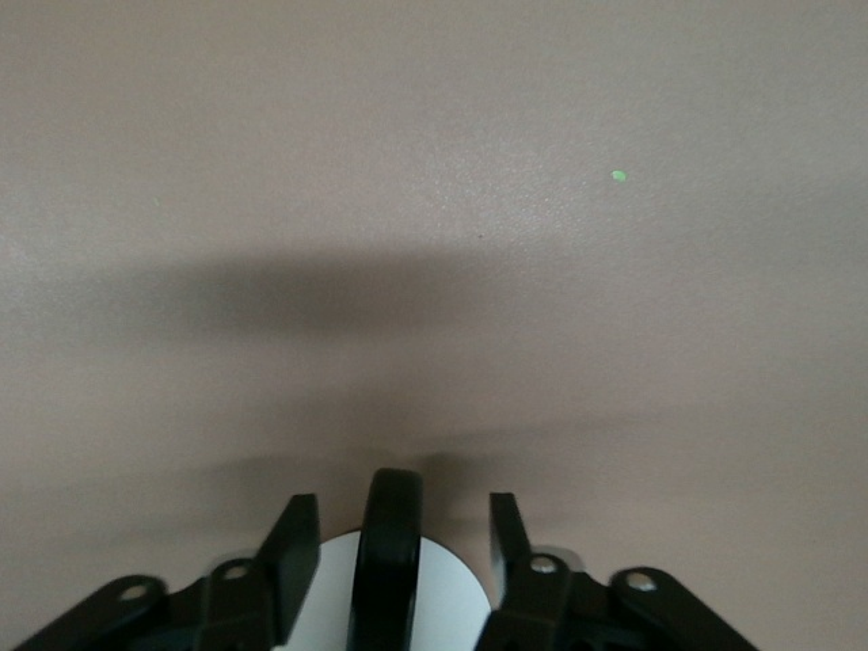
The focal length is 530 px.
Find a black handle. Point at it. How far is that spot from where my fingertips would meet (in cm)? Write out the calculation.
Where the fingertips would meet: at (402, 518), depth ≈ 16.4 cm
Black handle: at (389, 543), depth ≈ 14.7 cm
Ahead = object depth - fingertip depth = 14.7 - 16.4 = -1.7 cm
Right of the fingertips ≈ -0.3 cm
Down from the fingertips ≈ 0.1 cm
Distance = sqrt(ahead^2 + right^2 + down^2) = sqrt((-1.7)^2 + (-0.3)^2 + 0.1^2) = 1.7 cm
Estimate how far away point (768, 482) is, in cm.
20.0
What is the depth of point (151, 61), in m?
0.175
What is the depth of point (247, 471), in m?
0.197
